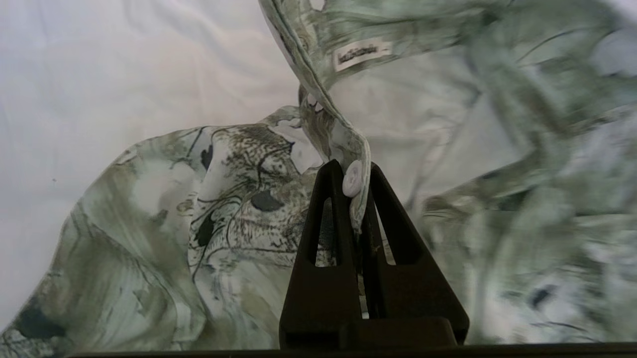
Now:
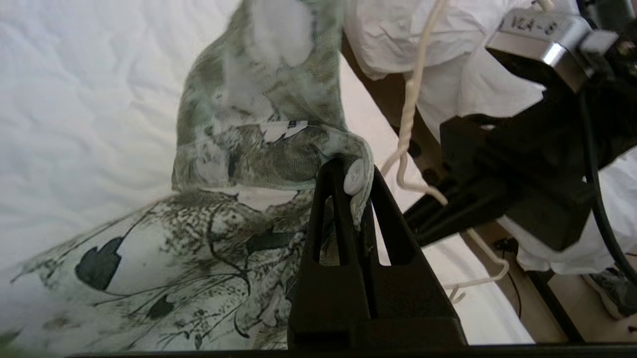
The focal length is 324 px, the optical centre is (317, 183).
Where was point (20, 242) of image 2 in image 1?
[245, 105]
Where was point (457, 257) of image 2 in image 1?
out of view
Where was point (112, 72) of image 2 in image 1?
out of view
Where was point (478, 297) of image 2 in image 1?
out of view
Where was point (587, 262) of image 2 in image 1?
out of view
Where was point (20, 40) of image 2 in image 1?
out of view
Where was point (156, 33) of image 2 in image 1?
out of view
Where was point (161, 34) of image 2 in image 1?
out of view
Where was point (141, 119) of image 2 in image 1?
out of view
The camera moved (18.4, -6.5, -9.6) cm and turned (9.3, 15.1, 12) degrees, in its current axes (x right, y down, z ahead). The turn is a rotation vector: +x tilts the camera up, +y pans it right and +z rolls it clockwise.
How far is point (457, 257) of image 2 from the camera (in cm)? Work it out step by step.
In image 1: out of view, so can't triangulate
Depth ≈ 52.7 cm
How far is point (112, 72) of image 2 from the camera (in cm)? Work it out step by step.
In image 1: out of view, so can't triangulate
Depth ≈ 46.5 cm
